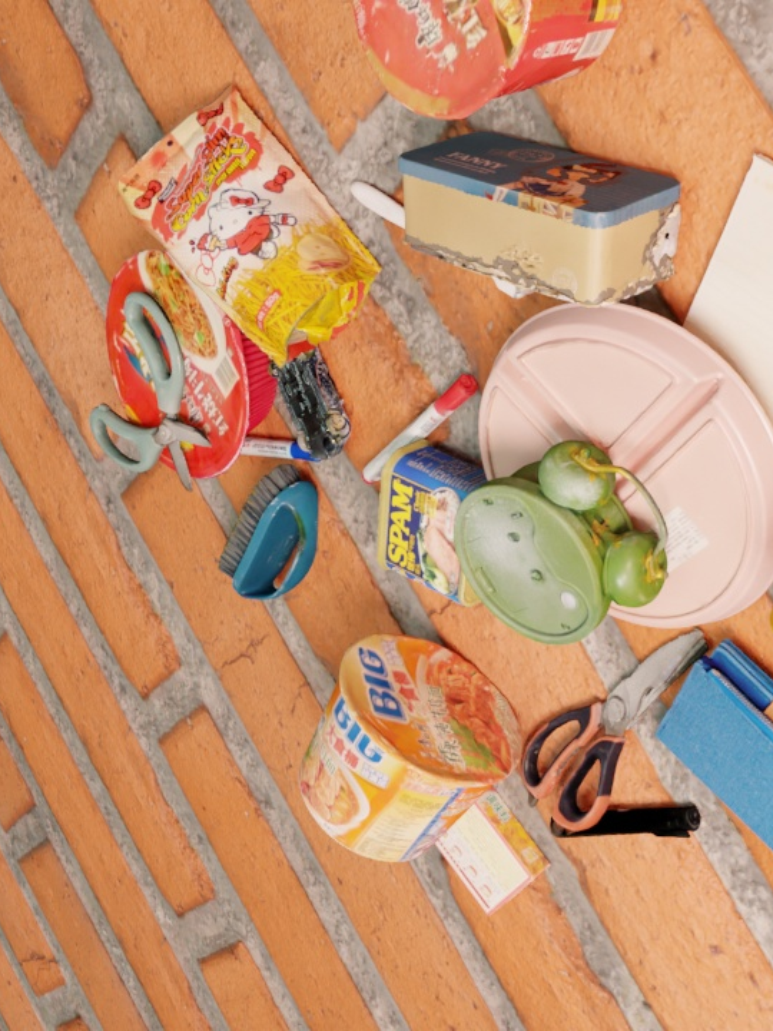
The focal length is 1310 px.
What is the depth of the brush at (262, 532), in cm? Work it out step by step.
Edges: (306, 478), (244, 597)
True span across the view ≈ 11.3 cm
Span in pixels = √((306 - 244)² + (597 - 478)²) = 134 px
Distance = focal length · true span / span in pixels = 1310 · 11.3 / 134 = 110.5 cm
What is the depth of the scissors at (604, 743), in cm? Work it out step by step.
Edges: (692, 629), (571, 834)
True span across the view ≈ 16.7 cm
Span in pixels = √((692 - 571)² + (834 - 629)²) = 238 px
Distance = focal length · true span / span in pixels = 1310 · 16.7 / 238 = 91.9 cm
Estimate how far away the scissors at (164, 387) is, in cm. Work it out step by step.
Edges: (140, 291), (140, 473)
True span across the view ≈ 15.3 cm
Span in pixels = 473 - 291 = 182 px
Distance = focal length · true span / span in pixels = 1310 · 15.3 / 182 = 110.1 cm
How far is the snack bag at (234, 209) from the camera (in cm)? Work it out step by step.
Edges: (168, 133), (334, 333)
True span across the view ≈ 19.7 cm
Span in pixels = √((334 - 168)² + (333 - 133)²) = 260 px
Distance = focal length · true span / span in pixels = 1310 · 19.7 / 260 = 99.3 cm
